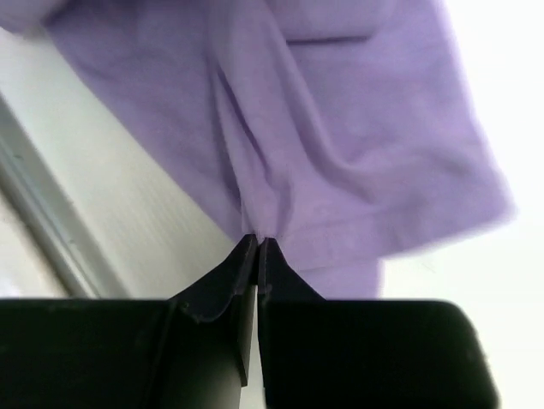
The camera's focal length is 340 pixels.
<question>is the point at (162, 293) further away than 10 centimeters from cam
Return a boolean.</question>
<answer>True</answer>
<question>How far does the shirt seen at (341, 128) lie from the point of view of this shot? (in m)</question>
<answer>It's about 0.172 meters away.</answer>
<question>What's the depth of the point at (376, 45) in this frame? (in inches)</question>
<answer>The depth is 6.8 inches.</answer>
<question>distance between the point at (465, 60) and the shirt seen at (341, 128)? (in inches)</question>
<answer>That's roughly 3.0 inches.</answer>
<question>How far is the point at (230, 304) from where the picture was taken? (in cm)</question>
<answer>7.7 centimeters, roughly.</answer>
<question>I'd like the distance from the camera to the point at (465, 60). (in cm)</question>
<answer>Looks like 17.6 centimeters.</answer>
